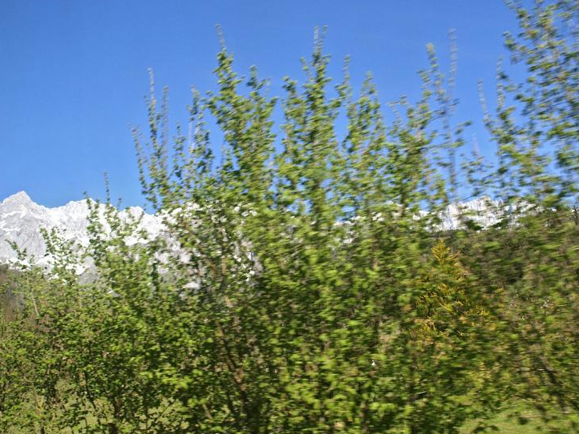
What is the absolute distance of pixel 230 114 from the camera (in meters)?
7.49

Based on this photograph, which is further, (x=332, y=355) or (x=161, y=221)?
(x=161, y=221)

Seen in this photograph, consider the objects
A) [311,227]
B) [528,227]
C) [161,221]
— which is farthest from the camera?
[161,221]

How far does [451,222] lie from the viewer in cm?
624

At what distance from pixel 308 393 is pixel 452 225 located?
268 centimetres

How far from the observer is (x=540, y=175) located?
515cm

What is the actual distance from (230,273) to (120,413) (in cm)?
442

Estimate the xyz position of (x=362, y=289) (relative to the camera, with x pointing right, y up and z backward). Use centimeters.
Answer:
(91, -89, -616)

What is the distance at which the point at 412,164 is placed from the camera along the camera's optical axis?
21.4 ft

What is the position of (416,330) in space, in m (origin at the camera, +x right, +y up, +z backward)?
(1.61, -1.43, -6.26)

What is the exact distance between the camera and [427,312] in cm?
635

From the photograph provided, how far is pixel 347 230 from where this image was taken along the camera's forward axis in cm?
637

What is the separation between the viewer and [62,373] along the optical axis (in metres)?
10.9

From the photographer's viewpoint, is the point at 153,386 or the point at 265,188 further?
the point at 153,386

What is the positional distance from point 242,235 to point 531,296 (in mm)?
3742

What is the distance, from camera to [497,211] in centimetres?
561

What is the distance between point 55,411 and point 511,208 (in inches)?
388

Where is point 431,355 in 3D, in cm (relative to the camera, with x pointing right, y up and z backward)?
(177, -173, -614)

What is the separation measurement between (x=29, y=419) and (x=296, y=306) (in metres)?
7.20

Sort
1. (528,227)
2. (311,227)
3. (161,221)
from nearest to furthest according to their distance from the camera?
1. (528,227)
2. (311,227)
3. (161,221)

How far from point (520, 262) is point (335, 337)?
7.40 feet

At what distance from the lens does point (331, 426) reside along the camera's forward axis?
237 inches
